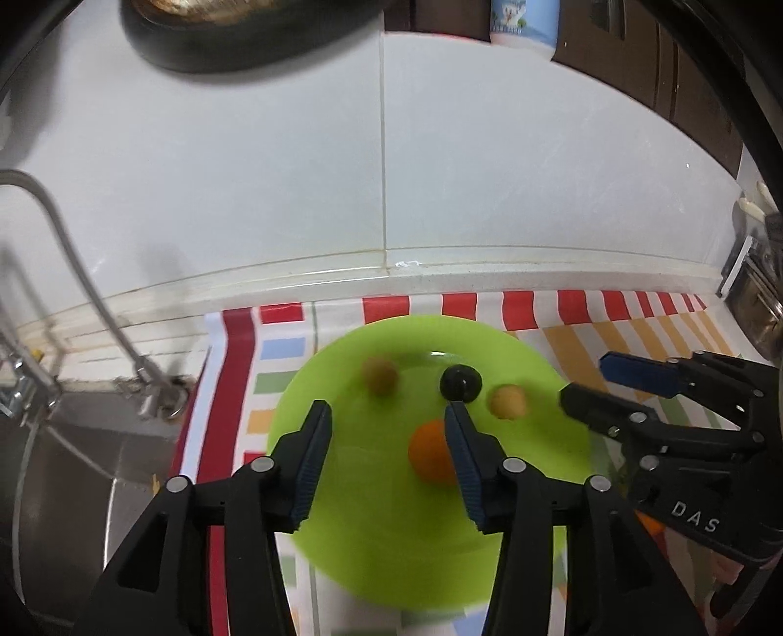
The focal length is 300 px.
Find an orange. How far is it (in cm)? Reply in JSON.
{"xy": [431, 457], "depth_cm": 15.5}
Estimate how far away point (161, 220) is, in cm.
19.7
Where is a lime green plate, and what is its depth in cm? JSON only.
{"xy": [371, 528], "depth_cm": 14.9}
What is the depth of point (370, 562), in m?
0.13
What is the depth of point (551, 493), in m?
0.07
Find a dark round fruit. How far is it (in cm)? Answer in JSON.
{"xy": [460, 384], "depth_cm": 20.0}
